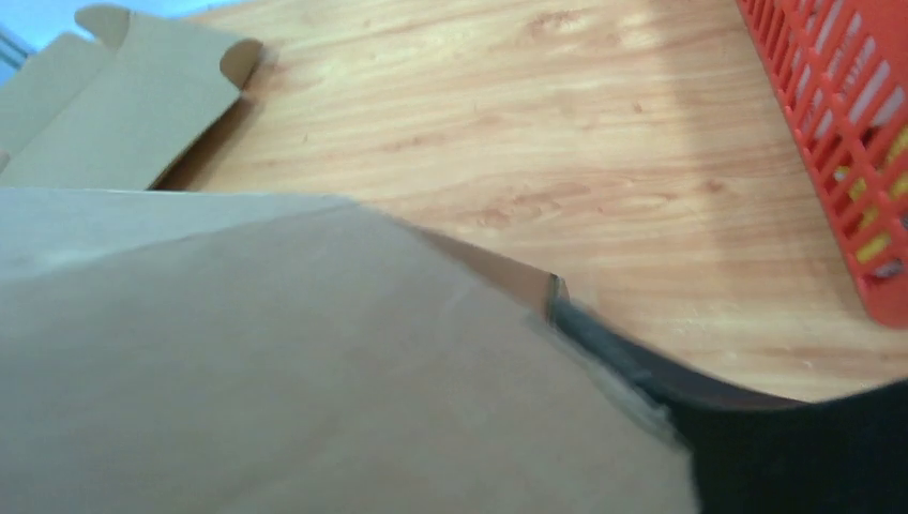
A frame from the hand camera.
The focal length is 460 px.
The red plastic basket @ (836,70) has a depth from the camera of 9 in.
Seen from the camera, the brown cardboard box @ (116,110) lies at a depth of 21 in.
